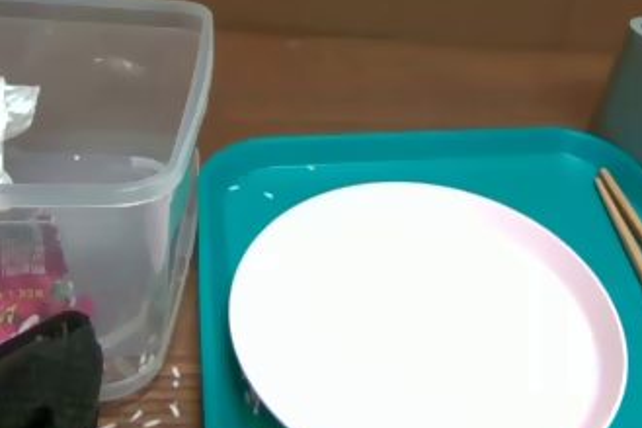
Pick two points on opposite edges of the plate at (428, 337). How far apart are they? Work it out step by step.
Physical span ≈ 18.2 cm
Edge pixels: (231, 327), (621, 327)
Apparent span = 621 - 231 = 390 px
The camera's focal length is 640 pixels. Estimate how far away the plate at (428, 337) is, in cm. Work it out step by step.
Depth = focal length * physical span / apparent span = 640 * 18.2 / 390 = 29.9 cm
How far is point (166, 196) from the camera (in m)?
0.225
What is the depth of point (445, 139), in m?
0.452
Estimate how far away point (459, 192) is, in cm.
37.9
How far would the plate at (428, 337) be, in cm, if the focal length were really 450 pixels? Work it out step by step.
Depth = focal length * physical span / apparent span = 450 * 18.2 / 390 = 21.0 cm
